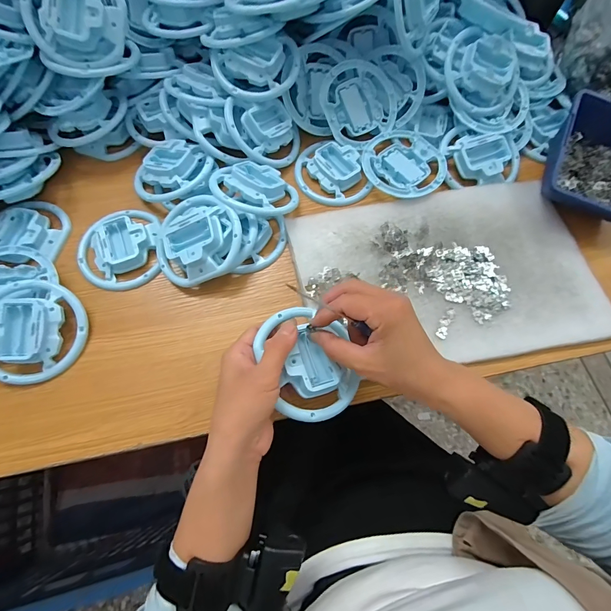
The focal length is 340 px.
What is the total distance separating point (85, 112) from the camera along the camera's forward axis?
40.9 cm

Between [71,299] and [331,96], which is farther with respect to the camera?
[331,96]

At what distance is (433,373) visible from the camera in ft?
0.869

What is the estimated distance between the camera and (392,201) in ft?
1.409

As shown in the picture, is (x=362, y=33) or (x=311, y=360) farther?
(x=362, y=33)

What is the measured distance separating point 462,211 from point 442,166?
66 mm

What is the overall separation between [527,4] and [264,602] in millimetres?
761

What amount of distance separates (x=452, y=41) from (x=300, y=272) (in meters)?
0.344

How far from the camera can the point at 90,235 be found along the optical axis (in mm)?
393

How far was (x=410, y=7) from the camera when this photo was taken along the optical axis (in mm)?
375

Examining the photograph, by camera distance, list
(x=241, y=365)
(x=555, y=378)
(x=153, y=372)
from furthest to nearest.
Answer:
1. (x=555, y=378)
2. (x=153, y=372)
3. (x=241, y=365)

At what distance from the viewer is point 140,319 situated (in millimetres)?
371

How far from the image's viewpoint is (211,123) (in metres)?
0.407

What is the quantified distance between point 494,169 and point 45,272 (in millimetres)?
539

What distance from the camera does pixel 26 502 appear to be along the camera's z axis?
0.879 meters

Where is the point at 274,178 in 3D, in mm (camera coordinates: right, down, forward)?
(-37, -150, 401)

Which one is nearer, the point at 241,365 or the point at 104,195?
the point at 241,365

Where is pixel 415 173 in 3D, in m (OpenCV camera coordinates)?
(0.141, -0.168, 0.434)

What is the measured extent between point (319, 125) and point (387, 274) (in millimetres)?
222

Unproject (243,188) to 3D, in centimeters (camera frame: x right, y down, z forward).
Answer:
(-6.9, -13.2, 38.1)

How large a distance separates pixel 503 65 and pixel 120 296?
53.3cm

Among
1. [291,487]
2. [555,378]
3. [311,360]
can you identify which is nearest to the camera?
[311,360]

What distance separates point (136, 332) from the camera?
1.196ft
